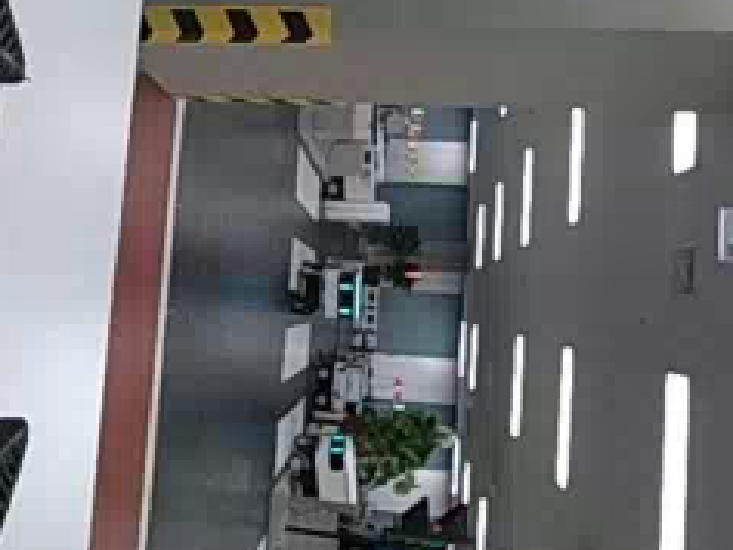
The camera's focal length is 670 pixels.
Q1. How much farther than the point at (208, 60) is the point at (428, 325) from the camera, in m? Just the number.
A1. 10.11

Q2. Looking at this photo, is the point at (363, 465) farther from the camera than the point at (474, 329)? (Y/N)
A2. N.

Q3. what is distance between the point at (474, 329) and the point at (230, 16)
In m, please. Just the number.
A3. 9.85

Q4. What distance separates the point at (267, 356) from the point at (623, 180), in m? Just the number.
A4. 3.17

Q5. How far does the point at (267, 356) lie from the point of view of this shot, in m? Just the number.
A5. 5.77

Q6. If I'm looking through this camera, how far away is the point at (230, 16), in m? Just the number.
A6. 2.22

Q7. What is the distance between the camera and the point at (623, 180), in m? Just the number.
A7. 5.29

